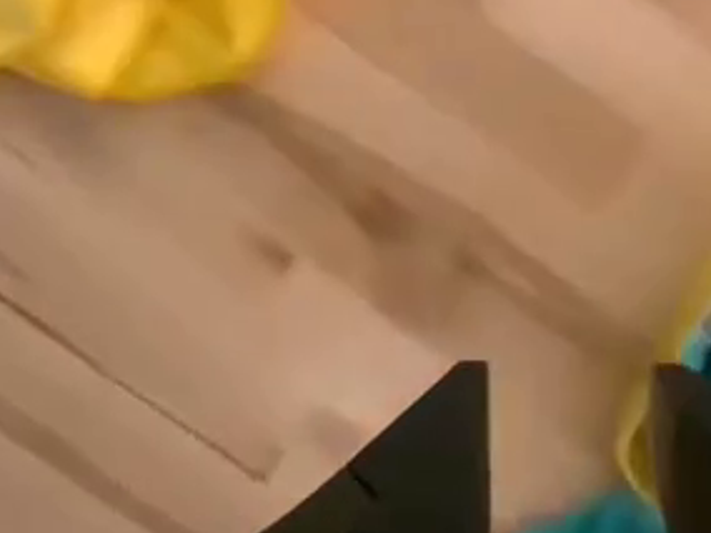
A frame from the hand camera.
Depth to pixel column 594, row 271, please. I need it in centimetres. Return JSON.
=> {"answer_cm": 34.0}
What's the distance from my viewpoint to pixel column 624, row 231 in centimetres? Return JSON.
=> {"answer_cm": 33.8}
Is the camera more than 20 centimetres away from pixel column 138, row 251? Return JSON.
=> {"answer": true}
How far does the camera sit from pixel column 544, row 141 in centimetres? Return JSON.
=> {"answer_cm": 34.5}
